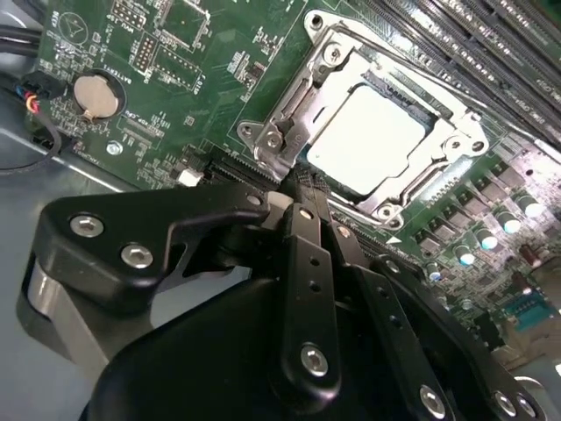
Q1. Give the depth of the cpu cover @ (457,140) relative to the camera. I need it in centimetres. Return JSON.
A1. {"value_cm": 15.5}

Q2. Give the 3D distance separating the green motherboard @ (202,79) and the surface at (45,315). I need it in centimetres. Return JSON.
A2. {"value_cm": 11.5}

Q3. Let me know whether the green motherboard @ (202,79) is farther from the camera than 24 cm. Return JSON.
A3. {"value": false}

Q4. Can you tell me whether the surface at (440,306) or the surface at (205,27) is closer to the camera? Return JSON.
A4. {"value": "surface at (440,306)"}

